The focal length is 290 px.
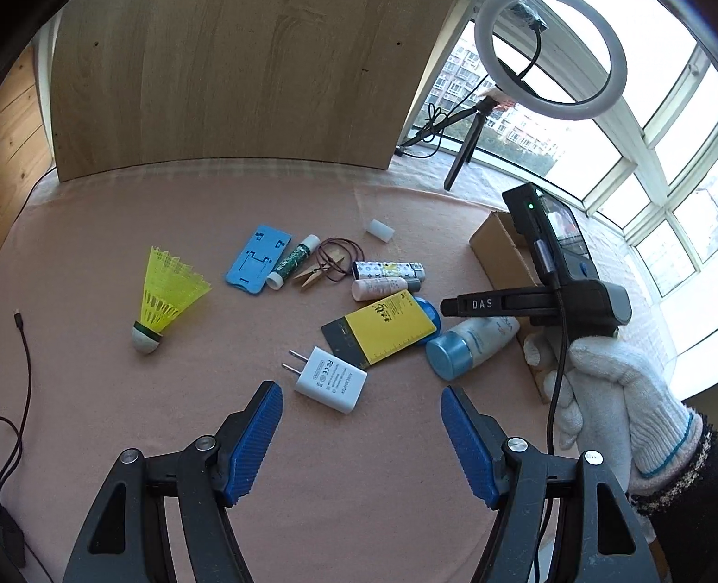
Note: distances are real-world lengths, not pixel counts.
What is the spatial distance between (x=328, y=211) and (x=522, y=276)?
0.249 meters

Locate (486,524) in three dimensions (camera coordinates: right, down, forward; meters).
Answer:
(0.122, 0.220, 0.184)

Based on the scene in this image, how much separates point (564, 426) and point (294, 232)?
31.2 centimetres

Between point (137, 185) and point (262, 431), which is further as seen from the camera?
point (137, 185)

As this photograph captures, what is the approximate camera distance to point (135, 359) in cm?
17.9

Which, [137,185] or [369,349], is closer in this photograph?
[369,349]

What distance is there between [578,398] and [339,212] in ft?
1.028

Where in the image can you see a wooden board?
[221, 77]

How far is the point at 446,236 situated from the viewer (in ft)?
1.253

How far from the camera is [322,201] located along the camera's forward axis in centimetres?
34.2

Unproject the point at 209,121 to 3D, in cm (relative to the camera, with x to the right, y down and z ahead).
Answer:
(-19.8, -22.9, 29.2)

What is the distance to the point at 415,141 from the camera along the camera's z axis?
0.491 meters

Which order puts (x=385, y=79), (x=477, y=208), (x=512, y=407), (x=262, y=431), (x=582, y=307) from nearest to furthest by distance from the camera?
(x=262, y=431), (x=582, y=307), (x=512, y=407), (x=385, y=79), (x=477, y=208)

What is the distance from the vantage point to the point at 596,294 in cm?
12.5

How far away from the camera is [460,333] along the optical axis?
0.853 feet

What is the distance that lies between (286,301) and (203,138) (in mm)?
270

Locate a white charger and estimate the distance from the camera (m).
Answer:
[330,379], 0.205 m

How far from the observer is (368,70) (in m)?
0.301

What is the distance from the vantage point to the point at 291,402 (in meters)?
0.207
